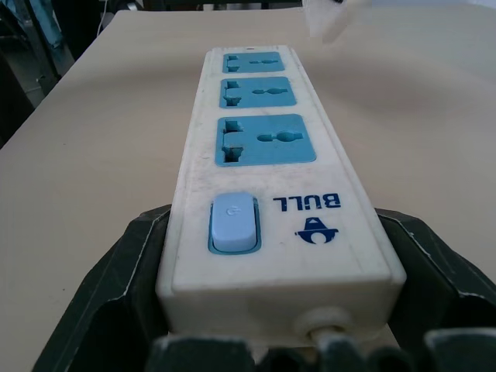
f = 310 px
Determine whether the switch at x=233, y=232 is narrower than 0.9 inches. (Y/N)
Y.
